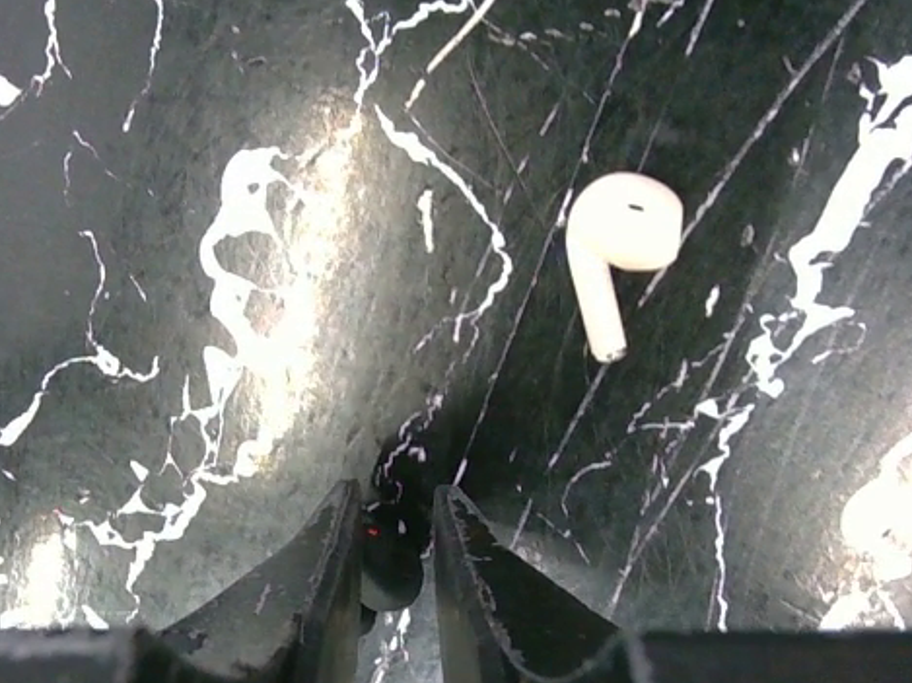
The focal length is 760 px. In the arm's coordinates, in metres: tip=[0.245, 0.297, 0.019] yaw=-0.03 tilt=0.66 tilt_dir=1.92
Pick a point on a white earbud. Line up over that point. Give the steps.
White earbud: at (623, 226)
Spot straight below the gripper: (406, 486)
Gap right in the picture ≈ 0.039 m
Gap up in the picture ≈ 0.052 m
Picture right, in the arm's axes = (cos(yaw), sin(yaw)) = (cos(-0.03), sin(-0.03)) = (1.000, -0.030)
Picture up, in the arm's axes = (-sin(yaw), cos(yaw)) = (0.030, 1.000)
Move = gap right · picture right + gap up · picture up = 0.039 · (1.000, -0.030) + 0.052 · (0.030, 1.000) = (0.041, 0.051) m
New position = tip + move = (0.245, 0.297) + (0.041, 0.051) = (0.286, 0.348) m
Distance to move = √(0.041² + 0.051²) = 0.065 m
Lined up already (within 0.02 m)? 0.065 ≥ 0.02, so no
